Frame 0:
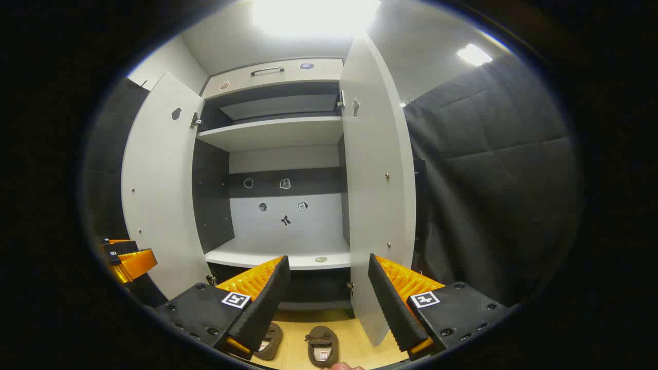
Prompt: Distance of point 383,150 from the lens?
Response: 185 millimeters

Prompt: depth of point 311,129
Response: 512 millimeters

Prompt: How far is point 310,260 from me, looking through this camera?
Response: 414 millimeters

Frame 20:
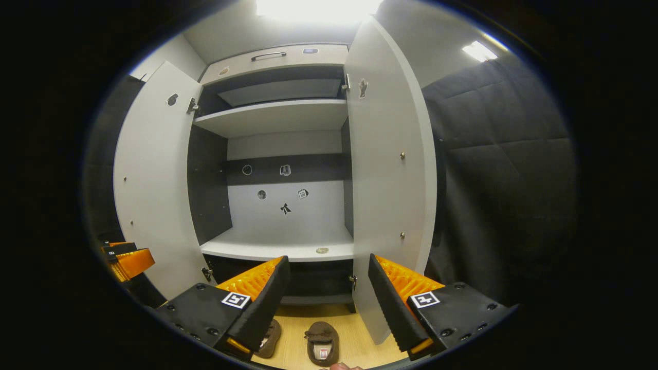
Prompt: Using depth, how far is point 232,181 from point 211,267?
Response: 407 millimeters

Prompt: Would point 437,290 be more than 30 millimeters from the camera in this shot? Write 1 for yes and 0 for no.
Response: 1

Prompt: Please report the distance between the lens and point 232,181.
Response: 609 millimeters

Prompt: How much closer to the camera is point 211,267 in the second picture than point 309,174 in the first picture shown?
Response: 334 millimeters

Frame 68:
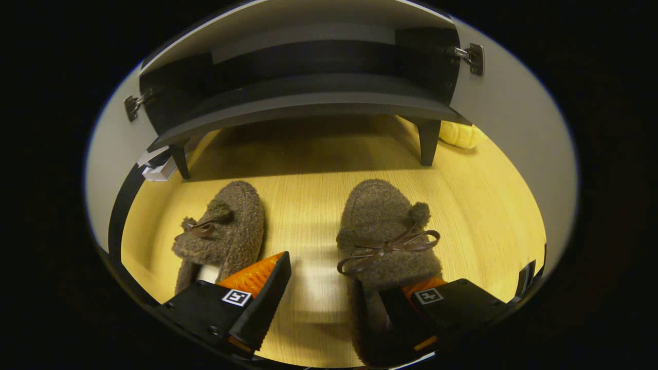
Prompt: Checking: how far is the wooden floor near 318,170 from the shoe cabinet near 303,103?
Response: 115 millimeters

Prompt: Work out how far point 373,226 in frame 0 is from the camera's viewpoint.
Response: 231 millimeters

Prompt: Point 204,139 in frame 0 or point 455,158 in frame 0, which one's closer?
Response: point 204,139 in frame 0

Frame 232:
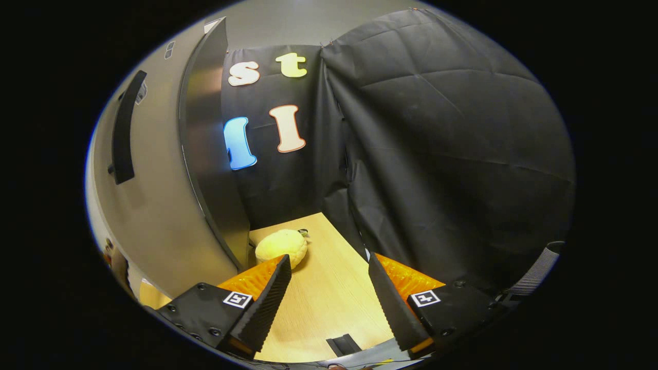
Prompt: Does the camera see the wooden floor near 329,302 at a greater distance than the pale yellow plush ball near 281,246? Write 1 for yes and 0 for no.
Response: 0

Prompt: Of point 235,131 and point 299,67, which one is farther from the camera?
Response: point 299,67

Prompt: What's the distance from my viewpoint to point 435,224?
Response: 583 millimeters

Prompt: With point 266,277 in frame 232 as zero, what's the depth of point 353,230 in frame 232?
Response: 902 millimeters

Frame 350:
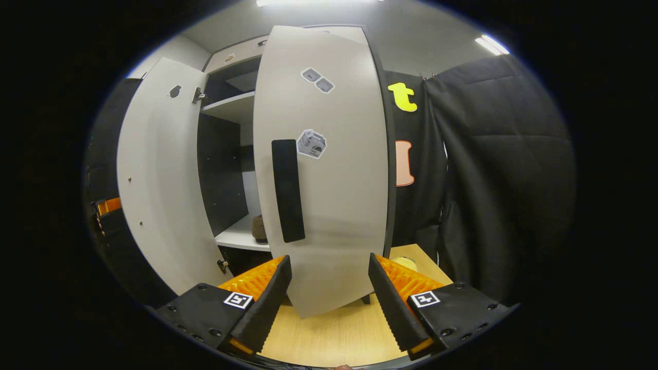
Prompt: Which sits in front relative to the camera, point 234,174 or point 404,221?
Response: point 234,174

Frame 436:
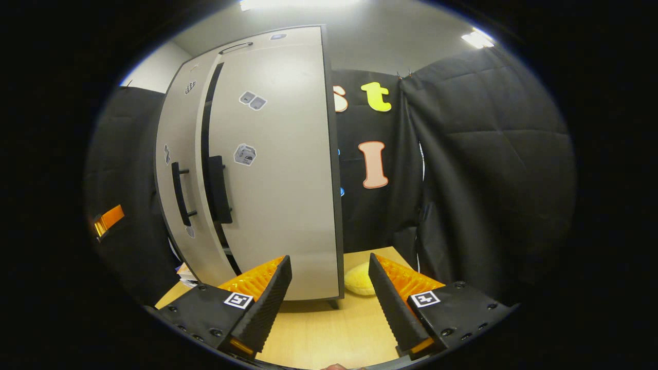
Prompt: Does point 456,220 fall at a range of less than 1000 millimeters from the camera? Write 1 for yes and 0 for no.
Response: 1

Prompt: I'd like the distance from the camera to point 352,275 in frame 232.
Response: 434 millimeters

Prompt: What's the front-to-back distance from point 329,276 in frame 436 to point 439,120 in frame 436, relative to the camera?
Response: 331 millimeters

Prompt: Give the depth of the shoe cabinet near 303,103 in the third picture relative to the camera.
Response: 142 millimeters

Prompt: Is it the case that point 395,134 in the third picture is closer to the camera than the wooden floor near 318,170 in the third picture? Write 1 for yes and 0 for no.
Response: 0

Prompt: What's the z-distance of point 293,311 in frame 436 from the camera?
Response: 406 millimeters

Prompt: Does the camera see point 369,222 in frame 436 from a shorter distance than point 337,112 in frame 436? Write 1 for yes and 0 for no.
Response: 0

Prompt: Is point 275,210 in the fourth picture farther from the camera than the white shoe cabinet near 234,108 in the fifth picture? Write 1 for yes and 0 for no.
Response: 1

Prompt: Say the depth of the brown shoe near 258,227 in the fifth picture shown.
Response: 386 millimeters

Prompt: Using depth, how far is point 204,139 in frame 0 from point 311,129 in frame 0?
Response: 378 millimeters

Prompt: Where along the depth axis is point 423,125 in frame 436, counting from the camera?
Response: 834 millimeters

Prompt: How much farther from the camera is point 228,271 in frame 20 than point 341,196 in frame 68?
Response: 239 millimeters

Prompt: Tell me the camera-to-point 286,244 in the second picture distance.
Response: 449 millimeters

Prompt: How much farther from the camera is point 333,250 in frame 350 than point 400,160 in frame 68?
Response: 65 millimeters

